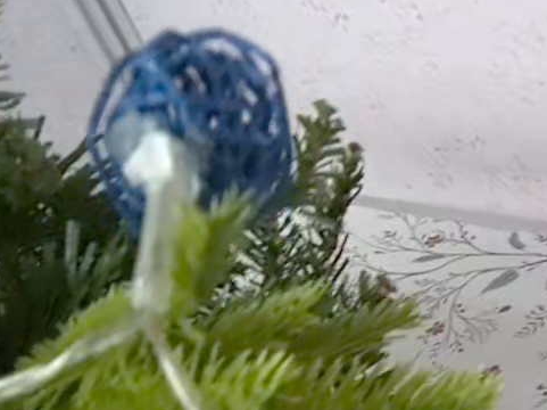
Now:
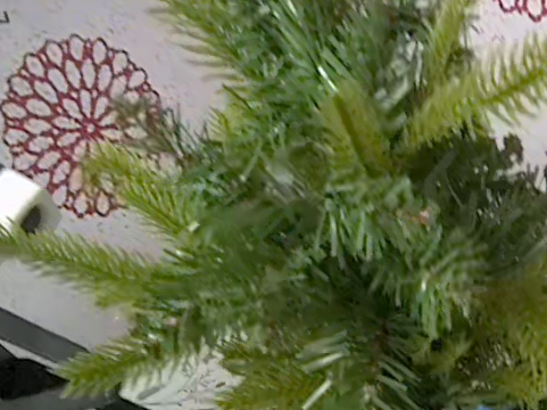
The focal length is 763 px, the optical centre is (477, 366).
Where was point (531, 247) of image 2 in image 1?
[97, 303]
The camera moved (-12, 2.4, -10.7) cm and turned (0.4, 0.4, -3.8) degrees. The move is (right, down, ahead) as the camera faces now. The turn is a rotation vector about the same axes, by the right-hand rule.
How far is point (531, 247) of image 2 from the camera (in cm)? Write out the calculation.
Match in image 1: (97, 303)
Lens distortion: small, but non-square pixels can throw off triangulation
Depth ~ 30.3 cm
